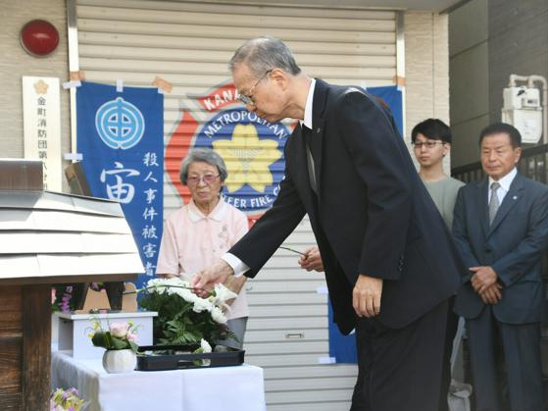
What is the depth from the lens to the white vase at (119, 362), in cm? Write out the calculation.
Opposite edges: (102, 360), (136, 360)
Real size across the view ≈ 16.3 cm
Apparent size = 136 − 102 = 34 px
Focal length ≈ 980 px
Depth = focal length × real size / apparent size = 980 × 16.3 / 34 = 469.8 cm
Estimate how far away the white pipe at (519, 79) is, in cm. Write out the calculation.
Opposite edges: (508, 79), (528, 79)
Real size across the view ≈ 20.3 cm
Apparent size = 528 − 508 = 20 px
Depth = focal length × real size / apparent size = 980 × 20.3 / 20 = 994.7 cm
